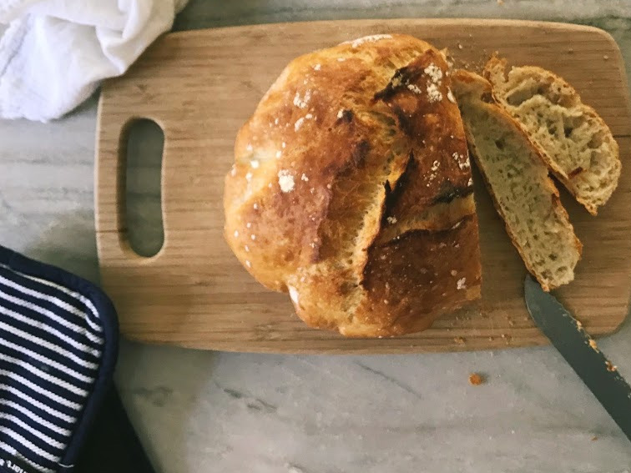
A grasp on the cutting board handle hole at (x=143, y=187) requires a jaw opening of about one inch.
The real width of the crusty bread loaf at (x=357, y=190) is roughly seven inches.
The distance between the camera and the bread slice at (x=517, y=183) comes out to twenty-five inches.
The physical length of the bread slice at (x=517, y=183) comes to roughly six inches.
The physical length of the cutting board handle hole at (x=143, y=187) comes to roughly four inches.
Out of the crusty bread loaf at (x=357, y=190) and the cutting board handle hole at (x=143, y=187), the one further from the camera is the cutting board handle hole.
